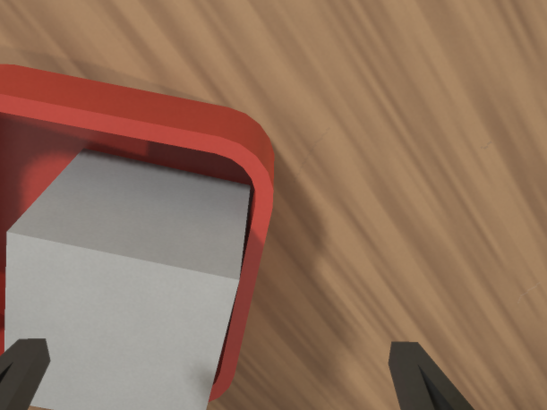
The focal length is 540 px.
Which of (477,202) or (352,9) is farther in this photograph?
(477,202)

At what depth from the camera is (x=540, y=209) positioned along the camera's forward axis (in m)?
0.191

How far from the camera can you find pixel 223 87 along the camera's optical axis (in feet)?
0.566

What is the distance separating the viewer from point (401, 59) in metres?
0.168

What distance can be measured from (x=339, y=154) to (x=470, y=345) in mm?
99

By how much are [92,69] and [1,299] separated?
0.099m

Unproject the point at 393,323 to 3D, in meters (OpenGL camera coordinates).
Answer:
(0.047, -0.047, -0.214)

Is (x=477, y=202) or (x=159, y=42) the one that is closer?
(x=159, y=42)

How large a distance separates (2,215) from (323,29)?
0.417ft

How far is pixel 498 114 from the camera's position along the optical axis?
0.176m

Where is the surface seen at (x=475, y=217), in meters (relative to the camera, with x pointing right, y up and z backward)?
(0.071, -0.005, -0.192)

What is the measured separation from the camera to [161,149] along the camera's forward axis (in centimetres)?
17.9

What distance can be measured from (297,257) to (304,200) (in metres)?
0.023

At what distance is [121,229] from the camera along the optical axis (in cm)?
14.1

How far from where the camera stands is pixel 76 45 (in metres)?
0.167

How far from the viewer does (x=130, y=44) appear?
16.7cm
